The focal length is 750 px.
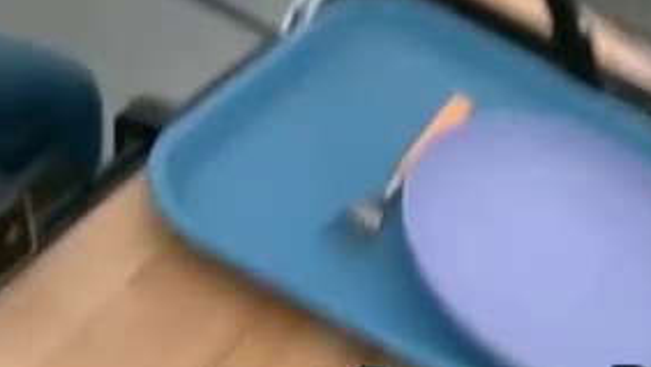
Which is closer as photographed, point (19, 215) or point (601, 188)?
point (19, 215)

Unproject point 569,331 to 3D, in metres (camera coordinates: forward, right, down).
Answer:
(0.437, 0.150, 0.091)

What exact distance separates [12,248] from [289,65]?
251 millimetres

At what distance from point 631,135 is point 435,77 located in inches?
6.70

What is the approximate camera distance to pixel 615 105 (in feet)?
1.987

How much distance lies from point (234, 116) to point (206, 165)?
0.150 ft

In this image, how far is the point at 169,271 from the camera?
42.3 cm

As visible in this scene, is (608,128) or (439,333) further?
(608,128)

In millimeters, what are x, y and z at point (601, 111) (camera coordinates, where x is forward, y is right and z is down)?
(606, 231, -60)

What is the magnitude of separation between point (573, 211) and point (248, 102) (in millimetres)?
240

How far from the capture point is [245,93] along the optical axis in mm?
527

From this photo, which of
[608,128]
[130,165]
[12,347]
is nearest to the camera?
[12,347]

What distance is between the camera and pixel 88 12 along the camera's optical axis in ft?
6.334

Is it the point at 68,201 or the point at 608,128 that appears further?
the point at 608,128

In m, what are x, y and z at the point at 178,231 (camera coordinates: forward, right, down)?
(0.440, -0.082, 0.029)

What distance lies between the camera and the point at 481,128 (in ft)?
1.713

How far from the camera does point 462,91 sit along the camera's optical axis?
61.4 cm

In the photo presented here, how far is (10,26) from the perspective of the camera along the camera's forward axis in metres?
1.826

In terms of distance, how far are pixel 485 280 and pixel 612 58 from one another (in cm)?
34.6

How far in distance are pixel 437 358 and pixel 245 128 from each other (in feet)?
0.717

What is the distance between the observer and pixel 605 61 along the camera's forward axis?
2.251 feet

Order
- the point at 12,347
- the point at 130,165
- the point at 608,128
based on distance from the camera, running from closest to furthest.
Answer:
the point at 12,347
the point at 130,165
the point at 608,128

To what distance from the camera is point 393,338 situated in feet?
1.276
